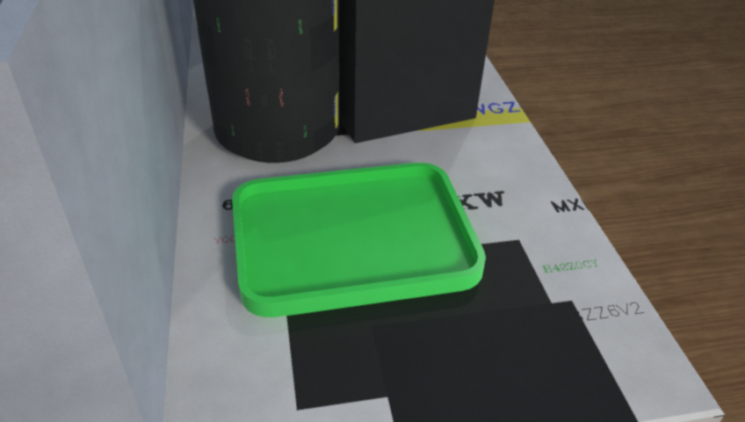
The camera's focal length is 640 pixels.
Prompt: depth from camera for the tray located at column 351, row 239
(Unit: cm)
Response: 33.9 cm.

Prompt: Taking 70 cm as the threshold, is the spot at pixel column 174, row 229 beyond it from the camera? True or false?
Response: False.

Prompt: Roughly how far is the spot at pixel column 174, row 229 from the tray located at column 351, row 239 in the actual scene? (Unit: cm)
Response: 9.3 cm.

